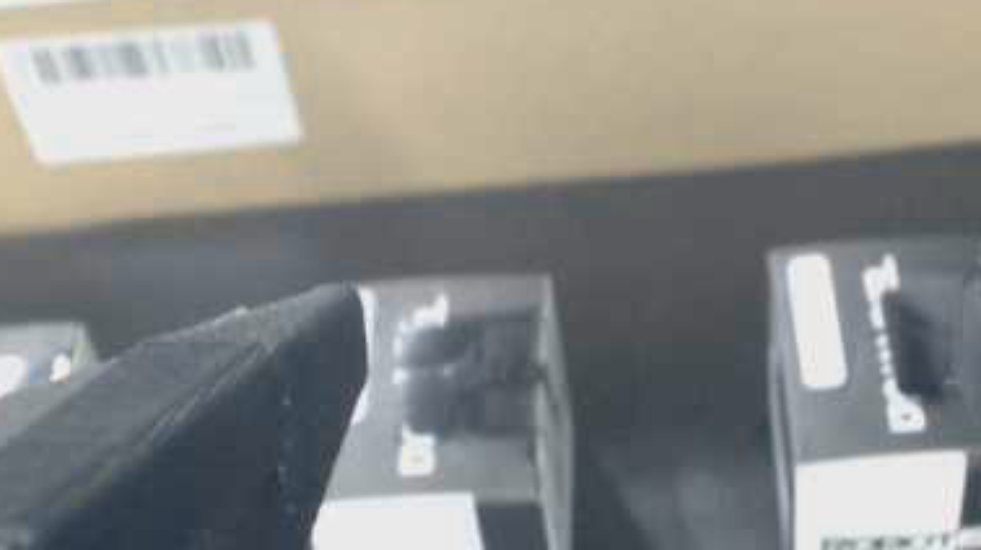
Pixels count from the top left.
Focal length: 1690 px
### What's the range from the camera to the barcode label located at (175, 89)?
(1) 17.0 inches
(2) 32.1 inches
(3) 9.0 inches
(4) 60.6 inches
(1) 17.0 inches

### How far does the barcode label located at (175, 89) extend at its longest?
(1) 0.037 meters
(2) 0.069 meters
(2) 0.069 meters

